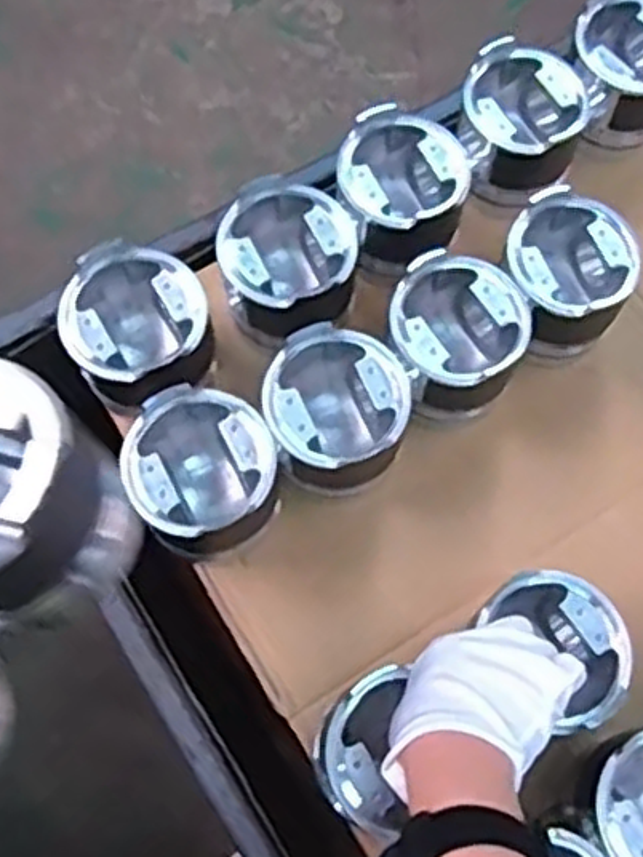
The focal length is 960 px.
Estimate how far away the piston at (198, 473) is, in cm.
65.3
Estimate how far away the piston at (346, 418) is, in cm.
67.8
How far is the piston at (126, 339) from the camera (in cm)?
68.1
